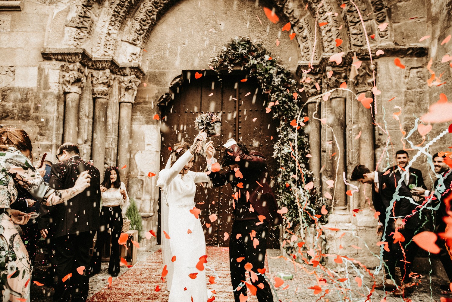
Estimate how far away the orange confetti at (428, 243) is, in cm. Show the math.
Endpoints: (414, 236), (439, 251)
Actual size ≈ 13.1 cm
Size in the image = sqrt((439 - 414)^2 + (251 - 236)^2) = 29 px
Focal length ≈ 320 px
Depth = focal length * actual size / size in the image = 320 * 13.1 / 29 = 144.6 cm
